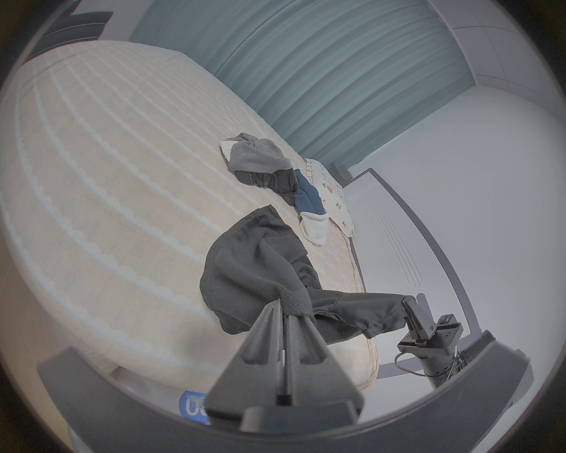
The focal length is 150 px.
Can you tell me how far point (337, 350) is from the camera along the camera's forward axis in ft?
1.139

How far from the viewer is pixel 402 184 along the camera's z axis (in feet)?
3.000

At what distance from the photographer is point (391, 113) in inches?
44.84

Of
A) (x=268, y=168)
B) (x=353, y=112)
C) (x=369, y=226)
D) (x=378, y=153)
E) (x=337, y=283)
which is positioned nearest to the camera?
(x=268, y=168)

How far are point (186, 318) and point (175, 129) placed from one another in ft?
1.444

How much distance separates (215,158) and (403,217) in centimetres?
99.2

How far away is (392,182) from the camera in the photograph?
100.0cm

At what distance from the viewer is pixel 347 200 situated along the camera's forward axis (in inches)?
49.05

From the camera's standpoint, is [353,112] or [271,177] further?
[353,112]

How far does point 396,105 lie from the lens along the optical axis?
3.492ft

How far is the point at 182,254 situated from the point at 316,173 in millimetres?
971

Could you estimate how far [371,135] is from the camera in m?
1.346

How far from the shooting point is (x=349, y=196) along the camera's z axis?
124.8 cm

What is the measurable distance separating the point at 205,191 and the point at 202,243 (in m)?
0.125

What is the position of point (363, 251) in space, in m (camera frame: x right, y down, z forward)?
(0.483, 0.152, 0.848)

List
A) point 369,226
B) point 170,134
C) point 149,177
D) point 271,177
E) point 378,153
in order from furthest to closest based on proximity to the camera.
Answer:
point 378,153
point 369,226
point 271,177
point 170,134
point 149,177

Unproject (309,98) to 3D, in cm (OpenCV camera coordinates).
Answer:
(25.6, -120.3, 117.1)

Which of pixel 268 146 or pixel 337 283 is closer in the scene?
pixel 268 146

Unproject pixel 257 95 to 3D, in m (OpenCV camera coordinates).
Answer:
(-0.243, -1.257, 1.180)

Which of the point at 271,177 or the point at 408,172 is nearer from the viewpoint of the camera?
the point at 271,177

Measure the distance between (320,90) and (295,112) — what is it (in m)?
0.329

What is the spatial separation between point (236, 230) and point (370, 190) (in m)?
1.179

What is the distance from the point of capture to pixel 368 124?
1266 millimetres
